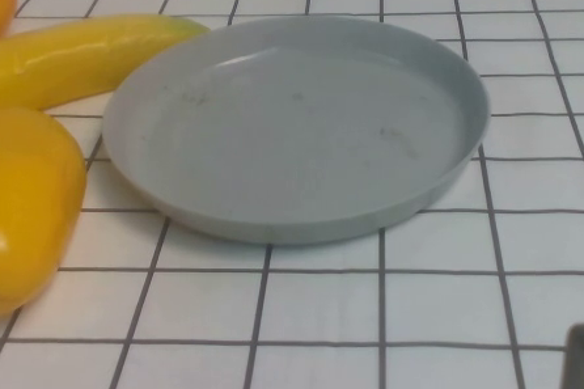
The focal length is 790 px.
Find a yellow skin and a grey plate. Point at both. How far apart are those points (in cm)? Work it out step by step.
Yellow skin: pixel (39, 70), depth ~ 41.3 cm
Grey plate: pixel (301, 129), depth ~ 41.2 cm
Offset across the image ~ 13.8 cm
Depth offset = 41.3 - 41.2 = 0.1 cm
Straight-line distance = sqrt(offset across the image**2 + depth offset**2) = sqrt(13.8**2 + 0.1**2) = 13.8 cm
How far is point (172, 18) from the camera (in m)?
0.463
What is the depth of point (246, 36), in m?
0.461
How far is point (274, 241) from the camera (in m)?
0.343
